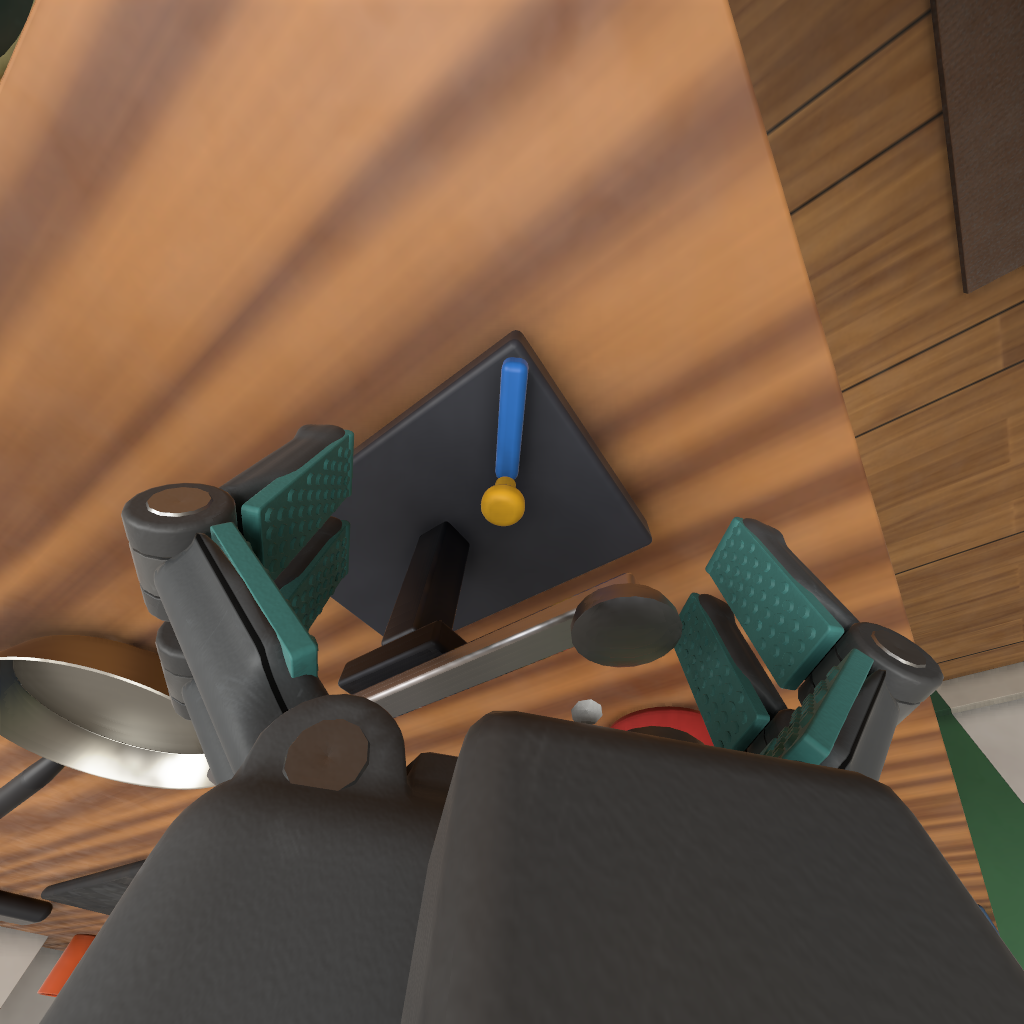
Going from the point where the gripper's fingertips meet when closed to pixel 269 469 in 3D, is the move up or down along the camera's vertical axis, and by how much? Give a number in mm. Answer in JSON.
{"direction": "up", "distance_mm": 19}

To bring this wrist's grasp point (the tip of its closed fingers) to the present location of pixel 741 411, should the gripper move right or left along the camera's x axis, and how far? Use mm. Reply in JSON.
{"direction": "right", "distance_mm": 88}

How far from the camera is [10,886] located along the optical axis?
76.8 cm

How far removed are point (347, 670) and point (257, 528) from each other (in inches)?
3.31

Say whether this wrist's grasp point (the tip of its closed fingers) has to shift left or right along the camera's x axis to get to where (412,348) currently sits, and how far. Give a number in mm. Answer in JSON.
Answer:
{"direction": "left", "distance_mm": 44}

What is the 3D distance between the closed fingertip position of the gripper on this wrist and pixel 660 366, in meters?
0.089

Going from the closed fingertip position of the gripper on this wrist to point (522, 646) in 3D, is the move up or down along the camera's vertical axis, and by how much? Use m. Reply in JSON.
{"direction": "down", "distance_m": 0.026}

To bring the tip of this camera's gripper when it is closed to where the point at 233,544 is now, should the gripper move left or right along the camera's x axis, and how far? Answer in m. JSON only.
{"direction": "left", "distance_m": 0.051}

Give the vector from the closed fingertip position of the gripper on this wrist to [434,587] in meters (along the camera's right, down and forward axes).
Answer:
(-0.035, 0.018, 0.027)

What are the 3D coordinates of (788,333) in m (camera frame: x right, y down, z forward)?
(0.101, -0.065, 0.156)

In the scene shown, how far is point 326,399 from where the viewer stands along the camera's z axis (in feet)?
0.594

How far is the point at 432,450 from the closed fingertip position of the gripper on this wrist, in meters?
0.063

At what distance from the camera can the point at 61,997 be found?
0.095 ft

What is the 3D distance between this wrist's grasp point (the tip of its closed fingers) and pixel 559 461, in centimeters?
4.9

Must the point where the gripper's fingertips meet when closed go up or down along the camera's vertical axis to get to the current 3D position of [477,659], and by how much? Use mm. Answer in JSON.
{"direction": "down", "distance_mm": 31}

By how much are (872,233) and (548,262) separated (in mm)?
967

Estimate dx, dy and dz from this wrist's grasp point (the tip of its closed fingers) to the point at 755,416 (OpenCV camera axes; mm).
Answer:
(94, -49, 39)

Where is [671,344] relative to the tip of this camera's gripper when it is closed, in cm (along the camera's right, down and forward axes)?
(5.4, -7.3, 2.5)

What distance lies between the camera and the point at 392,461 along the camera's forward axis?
0.579ft

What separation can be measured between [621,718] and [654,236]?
0.300m
